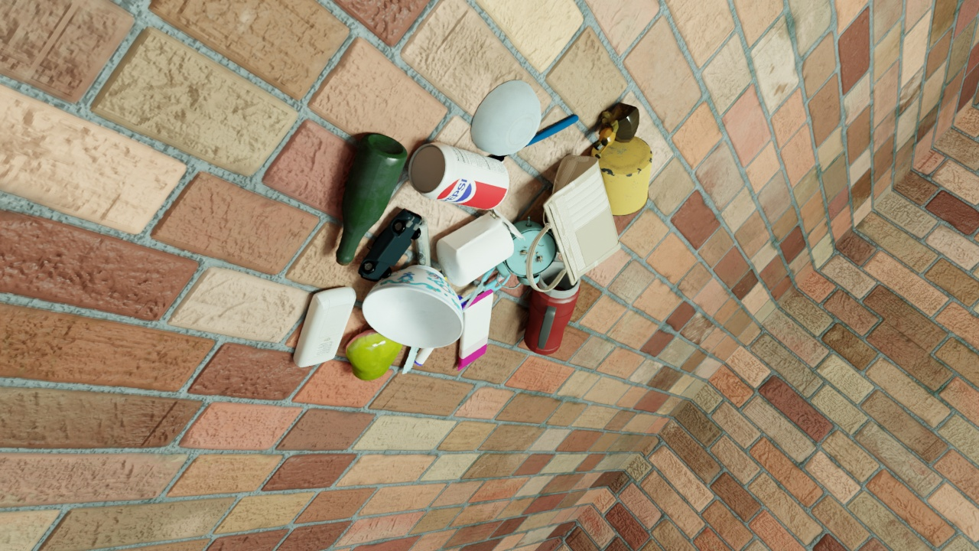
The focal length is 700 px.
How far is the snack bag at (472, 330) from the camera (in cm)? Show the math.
Edges: (481, 292), (470, 363)
Actual span across the view ≈ 12.8 cm
Apparent span = √((481 - 470)² + (363 - 292)²) = 72 px
Distance = focal length · actual span / apparent span = 700 · 12.8 / 72 = 124.4 cm
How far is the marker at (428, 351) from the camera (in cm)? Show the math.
Edges: (463, 300), (416, 365)
Actual span across the view ≈ 13.5 cm
Apparent span = √((463 - 416)² + (365 - 300)²) = 80 px
Distance = focal length · actual span / apparent span = 700 · 13.5 / 80 = 118.1 cm
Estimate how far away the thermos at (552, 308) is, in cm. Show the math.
Edges: (561, 261), (531, 350)
Actual span across the view ≈ 17.6 cm
Apparent span = √((561 - 531)² + (350 - 261)²) = 94 px
Distance = focal length · actual span / apparent span = 700 · 17.6 / 94 = 131.1 cm
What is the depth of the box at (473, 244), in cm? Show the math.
Edges: (440, 269), (513, 225)
Actual span across the view ≈ 12.6 cm
Apparent span = √((513 - 440)² + (269 - 225)²) = 85 px
Distance = focal length · actual span / apparent span = 700 · 12.6 / 85 = 103.8 cm
